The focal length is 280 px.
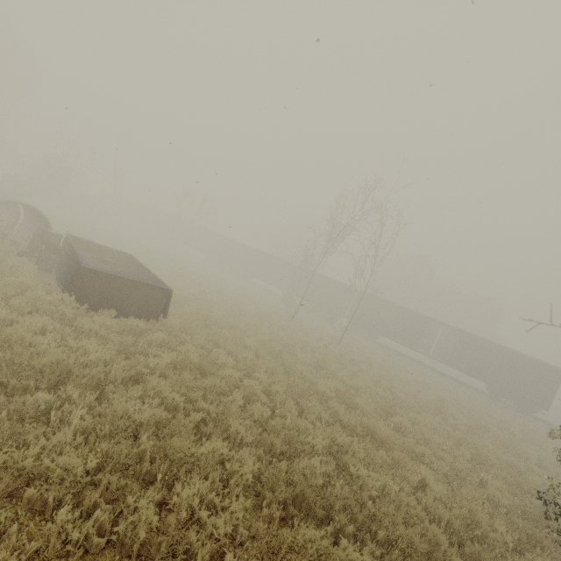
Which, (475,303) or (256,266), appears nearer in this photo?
(256,266)

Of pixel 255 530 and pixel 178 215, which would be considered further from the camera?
pixel 178 215

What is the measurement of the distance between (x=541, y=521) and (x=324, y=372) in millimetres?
7022

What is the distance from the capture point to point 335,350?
17.7 meters

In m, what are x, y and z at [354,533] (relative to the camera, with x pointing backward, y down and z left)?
(-4.75, 4.29, -1.26)

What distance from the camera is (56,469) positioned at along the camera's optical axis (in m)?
3.48

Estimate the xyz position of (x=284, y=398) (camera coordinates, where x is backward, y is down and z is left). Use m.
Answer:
(-7.92, 3.33, -0.11)

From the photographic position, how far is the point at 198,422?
5.91 metres

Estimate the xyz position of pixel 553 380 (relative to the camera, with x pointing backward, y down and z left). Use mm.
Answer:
(-23781, 8509, -23150)

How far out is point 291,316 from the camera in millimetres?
24625

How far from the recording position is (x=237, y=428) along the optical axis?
530 cm

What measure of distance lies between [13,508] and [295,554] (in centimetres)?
321

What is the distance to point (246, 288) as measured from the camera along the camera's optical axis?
31828 millimetres

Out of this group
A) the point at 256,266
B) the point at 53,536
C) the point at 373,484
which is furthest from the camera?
the point at 256,266

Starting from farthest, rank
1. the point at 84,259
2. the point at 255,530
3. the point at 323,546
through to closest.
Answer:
the point at 84,259, the point at 255,530, the point at 323,546

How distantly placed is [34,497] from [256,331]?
11.7m

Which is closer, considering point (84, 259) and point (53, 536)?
point (53, 536)

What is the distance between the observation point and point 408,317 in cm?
2945

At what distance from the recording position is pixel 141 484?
3.98m

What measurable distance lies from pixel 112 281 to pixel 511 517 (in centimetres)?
1234

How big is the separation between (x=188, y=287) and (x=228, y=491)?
49.0ft

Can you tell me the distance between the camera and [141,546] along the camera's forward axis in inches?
125
